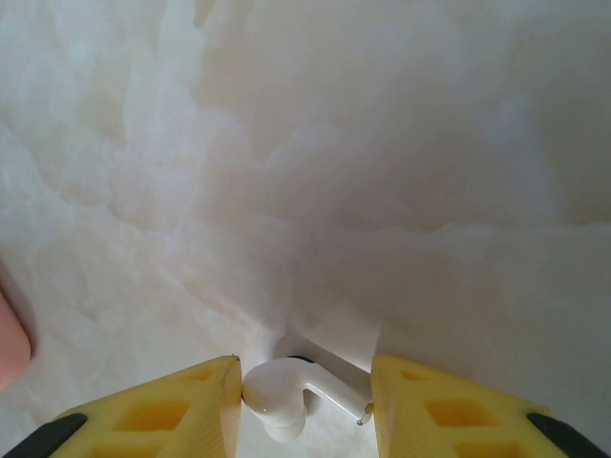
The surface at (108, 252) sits one hundred twenty-six millimetres from the camera.
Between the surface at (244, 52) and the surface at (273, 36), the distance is eight millimetres.
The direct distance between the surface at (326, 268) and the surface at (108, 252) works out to seventy-nine millimetres.
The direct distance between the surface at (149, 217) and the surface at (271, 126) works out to fifty millimetres.
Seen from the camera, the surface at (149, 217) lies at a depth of one hundred fifteen millimetres.
